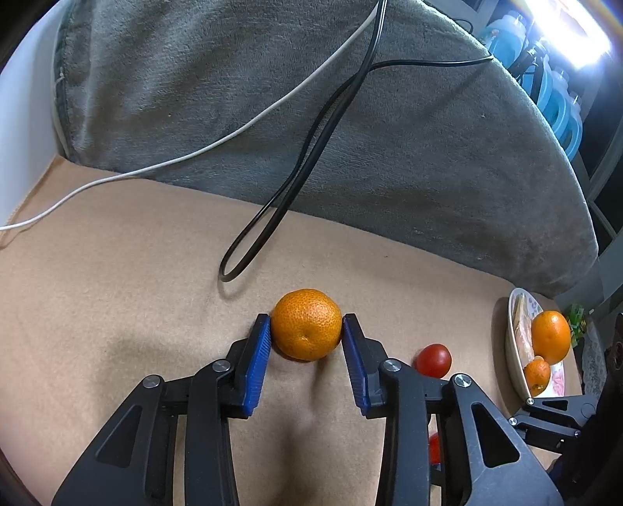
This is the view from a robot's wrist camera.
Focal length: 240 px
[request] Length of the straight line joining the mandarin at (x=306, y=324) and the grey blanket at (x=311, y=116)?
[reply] roughly 4.8 inches
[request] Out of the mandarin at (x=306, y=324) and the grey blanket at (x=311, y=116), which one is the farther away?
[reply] the grey blanket
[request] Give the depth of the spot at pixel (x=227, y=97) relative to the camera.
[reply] roughly 4.7 inches
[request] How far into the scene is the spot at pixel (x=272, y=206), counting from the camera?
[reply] roughly 7.1 inches
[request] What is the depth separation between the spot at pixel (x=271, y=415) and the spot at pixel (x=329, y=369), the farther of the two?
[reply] roughly 1.0 inches
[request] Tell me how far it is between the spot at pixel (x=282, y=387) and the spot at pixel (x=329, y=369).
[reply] roughly 1.1 inches
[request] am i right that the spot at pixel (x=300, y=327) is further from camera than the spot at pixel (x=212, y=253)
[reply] no
